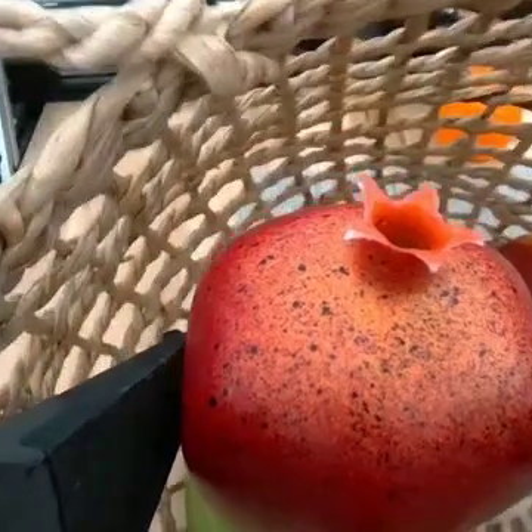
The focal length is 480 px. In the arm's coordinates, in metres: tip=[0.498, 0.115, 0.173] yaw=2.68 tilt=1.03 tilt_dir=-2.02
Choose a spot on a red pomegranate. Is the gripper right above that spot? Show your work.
Red pomegranate: pixel (373, 371)
Where the gripper would land: (372, 350)
Error right in the image ≈ -0.003 m
Error up in the image ≈ -0.018 m
Image right, in the arm's axes = (cos(yaw), sin(yaw)) = (cos(2.68), sin(2.68)) = (-0.895, 0.445)
Image up, in the arm's axes = (-sin(yaw), cos(yaw)) = (-0.445, -0.895)
Move = error right * image right + error up * image up = -0.003 * (-0.895, 0.445) + (-0.018) * (-0.445, -0.895) = (0.011, 0.015) m
Target = tip + move = (0.498, 0.115) + (0.011, 0.015) = (0.509, 0.130) m
Length of the move = sqrt(0.011^2 + 0.015^2) = 0.019 m
Lined up (within 0.02 m)? 0.019 < 0.02, so yes
